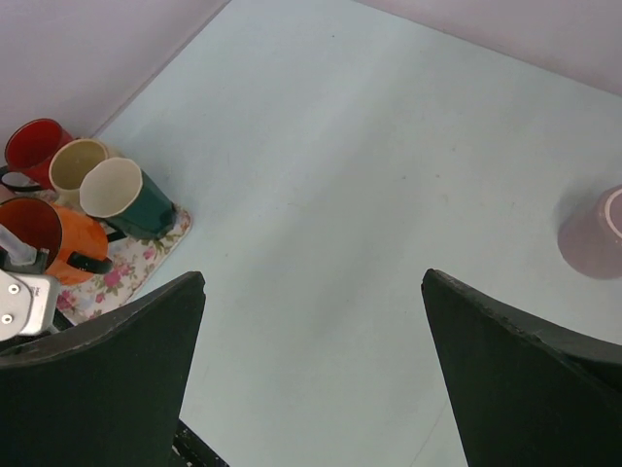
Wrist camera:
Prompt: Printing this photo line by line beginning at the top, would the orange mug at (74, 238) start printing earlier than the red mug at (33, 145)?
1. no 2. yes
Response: 1.

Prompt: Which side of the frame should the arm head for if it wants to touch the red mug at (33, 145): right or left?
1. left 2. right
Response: 1.

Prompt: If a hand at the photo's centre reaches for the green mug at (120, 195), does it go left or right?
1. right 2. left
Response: 2.

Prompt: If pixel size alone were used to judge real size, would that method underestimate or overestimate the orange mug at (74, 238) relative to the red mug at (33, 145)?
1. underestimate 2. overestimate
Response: 2.

